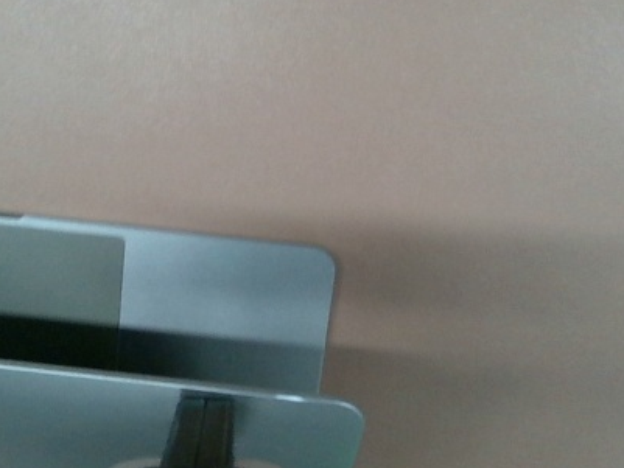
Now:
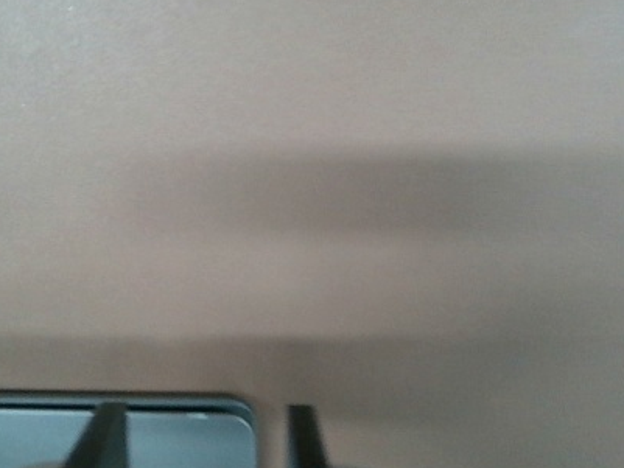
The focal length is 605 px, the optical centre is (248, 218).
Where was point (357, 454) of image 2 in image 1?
[424, 320]
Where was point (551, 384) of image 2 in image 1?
[616, 266]
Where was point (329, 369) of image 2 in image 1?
[408, 229]
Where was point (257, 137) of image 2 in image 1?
out of view
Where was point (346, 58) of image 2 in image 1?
out of view
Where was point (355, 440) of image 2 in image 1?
[424, 305]
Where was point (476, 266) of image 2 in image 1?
[559, 139]
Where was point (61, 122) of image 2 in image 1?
out of view
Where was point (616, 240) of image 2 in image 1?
out of view
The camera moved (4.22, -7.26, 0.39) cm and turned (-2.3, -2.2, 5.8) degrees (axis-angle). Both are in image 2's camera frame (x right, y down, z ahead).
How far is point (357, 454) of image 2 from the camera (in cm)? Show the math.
Same point in image 1: (424, 320)
Lens distortion: small
Corrected for the turn = (424, 320) rotated by (2.3, 2.2, -5.8) degrees = (457, 277)
Disparity in y = 277 − 454 = -177 px
Pixels from centre = 277 − 218 = 59 px
Depth = (focal length × move down − pixels from centre × move ahead) / disparity = (605 × (-7.26) − 59 × 0.39) / (-177) = (-4392.3 − 23.01) / (-177) = -4415.31 / (-177) = 24.9 cm
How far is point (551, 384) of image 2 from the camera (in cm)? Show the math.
Same point in image 1: (616, 266)
Lens distortion: small
Corrected for the turn = (616, 266) rotated by (2.3, 2.2, -5.8) degrees = (650, 203)
Disparity in y = 203 − 384 = -181 px
Pixels from centre = 203 − 218 = -15 px
Depth = (focal length × move down − pixels from centre × move ahead) / disparity = (605 × (-7.26) − (-15) × 0.39) / (-181) = (-4392.3 − (-5.85)) / (-181) = -4386.45 / (-181) = 24.2 cm
